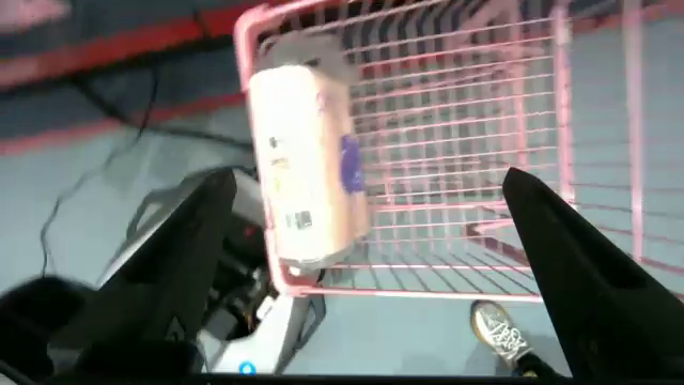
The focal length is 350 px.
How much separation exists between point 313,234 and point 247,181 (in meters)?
0.55

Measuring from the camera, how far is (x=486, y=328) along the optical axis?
1035 mm

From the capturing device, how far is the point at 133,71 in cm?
98.4

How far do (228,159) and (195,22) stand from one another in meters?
0.49

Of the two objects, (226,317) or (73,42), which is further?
(226,317)

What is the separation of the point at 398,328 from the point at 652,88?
0.99 m

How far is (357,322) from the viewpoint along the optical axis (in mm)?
1115

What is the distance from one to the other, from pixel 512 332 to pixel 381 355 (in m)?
0.40

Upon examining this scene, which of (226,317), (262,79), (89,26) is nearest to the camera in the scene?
(262,79)

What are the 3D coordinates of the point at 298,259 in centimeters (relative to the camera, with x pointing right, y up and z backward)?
(-4.3, -6.7, -36.1)

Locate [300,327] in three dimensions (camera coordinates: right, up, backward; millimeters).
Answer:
(-109, -360, -949)

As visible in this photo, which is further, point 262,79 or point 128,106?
point 128,106

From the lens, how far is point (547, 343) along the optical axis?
3.548ft

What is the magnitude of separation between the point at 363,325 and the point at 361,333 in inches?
1.08

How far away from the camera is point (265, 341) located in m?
0.93

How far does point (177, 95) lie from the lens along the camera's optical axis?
1.00 meters

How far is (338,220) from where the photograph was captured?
367mm

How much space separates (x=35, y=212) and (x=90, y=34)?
2.794 feet

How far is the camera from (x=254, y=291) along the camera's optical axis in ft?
3.05

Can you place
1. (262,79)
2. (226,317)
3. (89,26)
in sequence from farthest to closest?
1. (226,317)
2. (89,26)
3. (262,79)

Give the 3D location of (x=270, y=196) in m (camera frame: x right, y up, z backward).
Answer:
(-0.072, -0.002, -0.361)

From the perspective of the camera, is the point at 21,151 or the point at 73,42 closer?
the point at 73,42

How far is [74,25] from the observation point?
1.983ft
